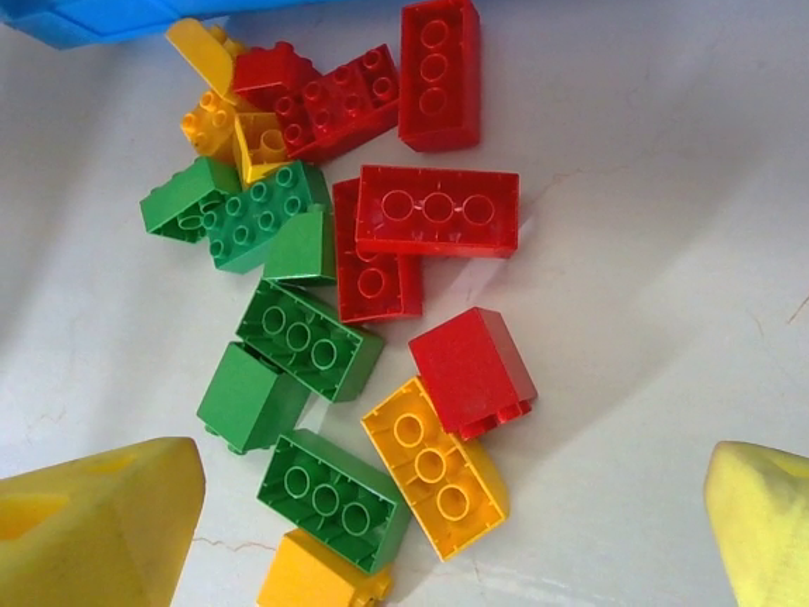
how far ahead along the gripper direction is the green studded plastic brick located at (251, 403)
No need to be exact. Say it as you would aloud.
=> twelve centimetres
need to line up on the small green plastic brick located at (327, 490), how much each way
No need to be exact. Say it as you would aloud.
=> left: five centimetres and down: twelve centimetres
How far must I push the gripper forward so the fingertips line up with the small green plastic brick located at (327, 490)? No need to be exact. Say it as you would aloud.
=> ten centimetres
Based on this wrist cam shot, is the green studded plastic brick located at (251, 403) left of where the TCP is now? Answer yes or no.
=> yes
